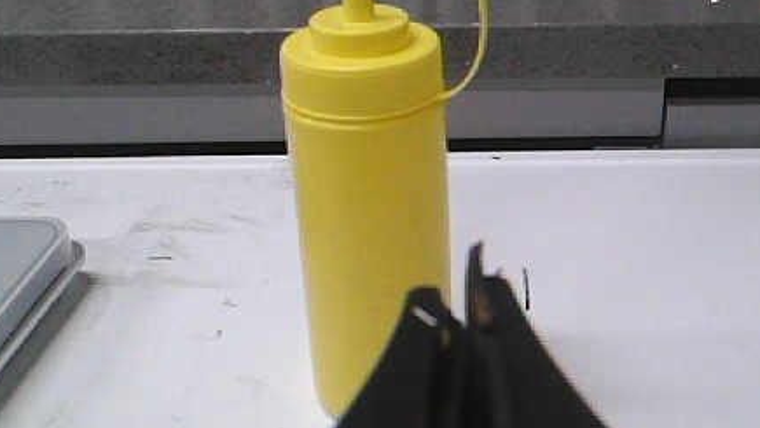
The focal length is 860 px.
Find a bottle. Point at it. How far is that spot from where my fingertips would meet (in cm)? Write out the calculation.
Where the fingertips would meet: at (467, 350), depth ~ 11.7 cm
Bottle: at (367, 95), depth ~ 30.2 cm
Ahead = object depth - fingertip depth = 30.2 - 11.7 = 18.5 cm
Right of the fingertips ~ -3.0 cm
Down from the fingertips ~ -3.9 cm
Total distance = sqrt(ahead**2 + right**2 + down**2) = sqrt(18.5**2 + (-3.0)**2 + (-3.9)**2) = 19.1 cm
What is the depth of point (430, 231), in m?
0.34
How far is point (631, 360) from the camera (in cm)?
39.9
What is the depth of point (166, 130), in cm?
61.3
